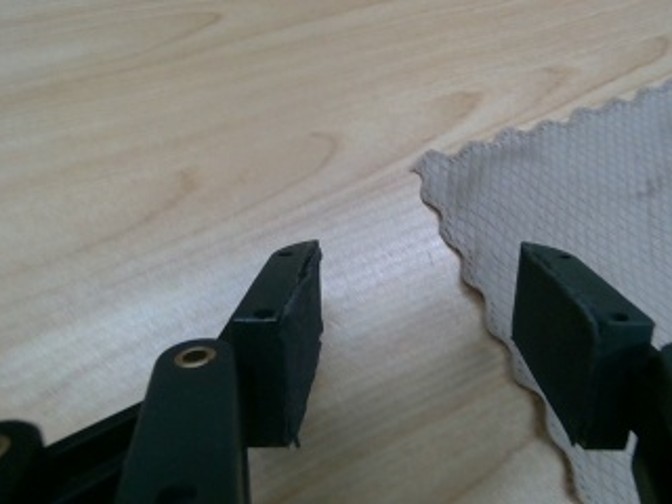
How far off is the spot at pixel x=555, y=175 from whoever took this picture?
5.3 inches
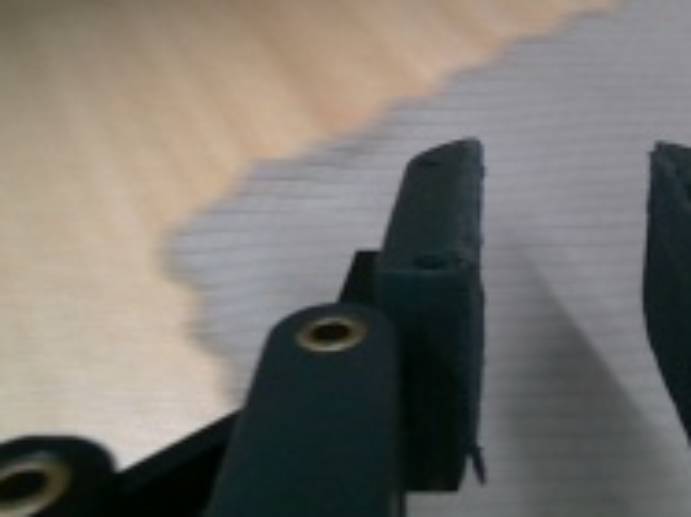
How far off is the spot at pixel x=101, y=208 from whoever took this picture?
6.1 inches
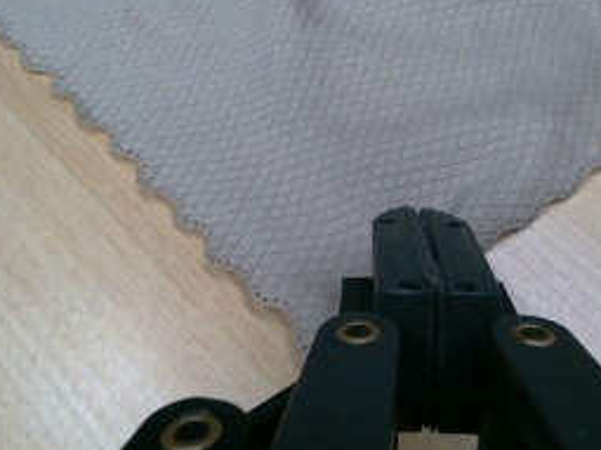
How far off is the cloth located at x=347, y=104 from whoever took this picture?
5.2 inches
